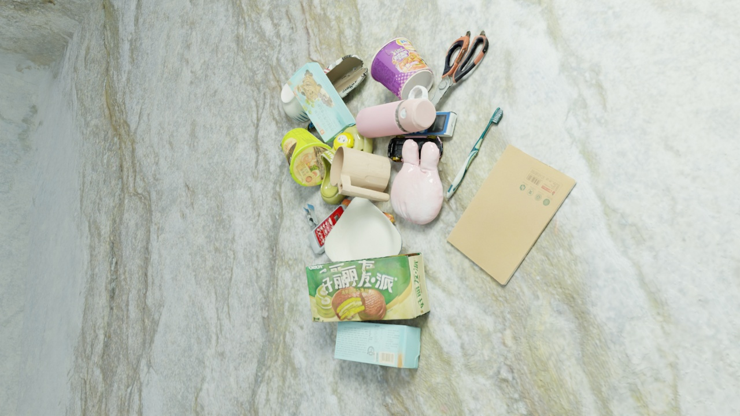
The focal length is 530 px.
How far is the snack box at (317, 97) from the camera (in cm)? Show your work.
Edge pixels: (299, 68), (341, 132)
True size ≈ 17.6 cm
Apparent size = √((341 − 299)² + (132 − 68)²) = 77 px
Distance = focal length × true size / apparent size = 530 × 17.6 / 77 = 121.1 cm
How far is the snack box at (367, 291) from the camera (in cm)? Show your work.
Edge pixels: (309, 297), (426, 284)
True size ≈ 22.6 cm
Apparent size = √((426 − 309)² + (297 − 284)²) = 118 px
Distance = focal length × true size / apparent size = 530 × 22.6 / 118 = 101.5 cm
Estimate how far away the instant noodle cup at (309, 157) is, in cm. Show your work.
Edge pixels: (304, 128), (304, 186)
True size ≈ 13.6 cm
Apparent size = 186 − 128 = 58 px
Distance = focal length × true size / apparent size = 530 × 13.6 / 58 = 124.3 cm
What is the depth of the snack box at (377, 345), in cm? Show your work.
Edge pixels: (336, 339), (420, 348)
True size ≈ 16.1 cm
Apparent size = √((420 − 336)² + (348 − 339)²) = 84 px
Distance = focal length × true size / apparent size = 530 × 16.1 / 84 = 101.6 cm
